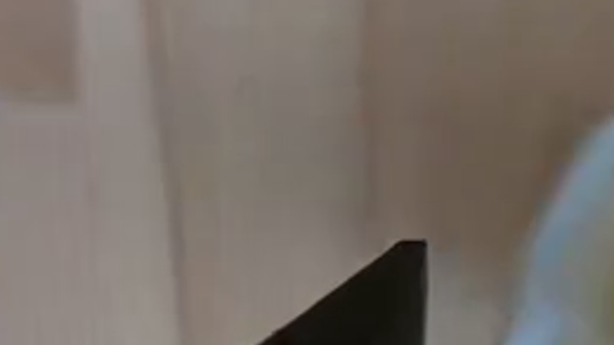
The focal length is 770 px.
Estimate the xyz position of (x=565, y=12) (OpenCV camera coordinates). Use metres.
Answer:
(0.034, -0.021, 0.097)

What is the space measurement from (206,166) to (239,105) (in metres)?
0.011

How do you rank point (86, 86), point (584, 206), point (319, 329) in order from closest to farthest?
point (319, 329) → point (584, 206) → point (86, 86)

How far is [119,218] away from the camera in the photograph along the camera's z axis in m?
0.130

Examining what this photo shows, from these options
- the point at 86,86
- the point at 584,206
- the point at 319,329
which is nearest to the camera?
the point at 319,329

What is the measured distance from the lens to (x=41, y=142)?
13.1 cm

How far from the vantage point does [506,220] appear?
0.108 meters

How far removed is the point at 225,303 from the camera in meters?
0.128

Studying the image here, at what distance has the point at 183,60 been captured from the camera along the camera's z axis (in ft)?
0.388

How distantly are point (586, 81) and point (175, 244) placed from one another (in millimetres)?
69

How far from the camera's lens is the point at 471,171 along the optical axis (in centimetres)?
10.7

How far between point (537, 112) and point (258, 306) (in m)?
0.054

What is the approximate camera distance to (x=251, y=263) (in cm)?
12.4

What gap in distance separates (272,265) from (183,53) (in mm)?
35

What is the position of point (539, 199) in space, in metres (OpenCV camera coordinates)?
(0.033, 0.004, 0.105)

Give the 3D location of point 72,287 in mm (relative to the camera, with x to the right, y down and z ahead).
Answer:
(-37, 19, 137)

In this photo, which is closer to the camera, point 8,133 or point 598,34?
point 598,34

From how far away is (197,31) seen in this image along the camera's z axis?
116 mm

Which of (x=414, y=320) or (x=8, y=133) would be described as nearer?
(x=414, y=320)

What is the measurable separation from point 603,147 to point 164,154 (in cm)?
6.6

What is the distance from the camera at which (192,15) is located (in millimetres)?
116

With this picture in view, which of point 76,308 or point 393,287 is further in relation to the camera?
point 76,308

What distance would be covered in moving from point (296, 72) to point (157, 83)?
2.2 cm
